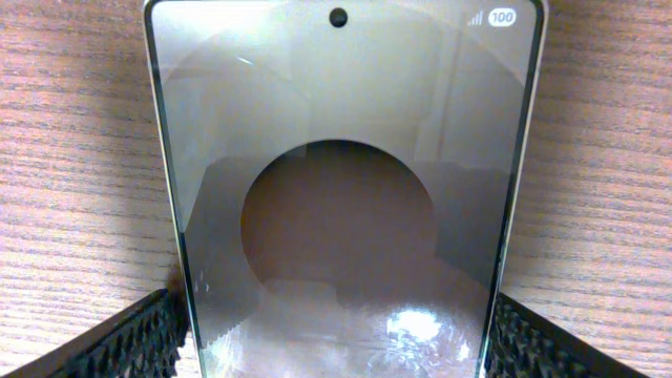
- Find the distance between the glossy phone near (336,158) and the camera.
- Roughly 7.3 cm.
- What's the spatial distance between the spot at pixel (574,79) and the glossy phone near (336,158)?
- Roughly 5.7 cm.
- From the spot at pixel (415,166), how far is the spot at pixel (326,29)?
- Roughly 3.2 cm.
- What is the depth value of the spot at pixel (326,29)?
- Roughly 6.4 cm.
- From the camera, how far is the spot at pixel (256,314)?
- Roughly 8.6 cm.
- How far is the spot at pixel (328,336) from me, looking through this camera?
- Roughly 8.8 cm.
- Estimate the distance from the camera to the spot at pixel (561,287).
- Roughly 9.3 cm.
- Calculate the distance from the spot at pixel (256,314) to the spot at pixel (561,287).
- Roughly 8.2 cm.
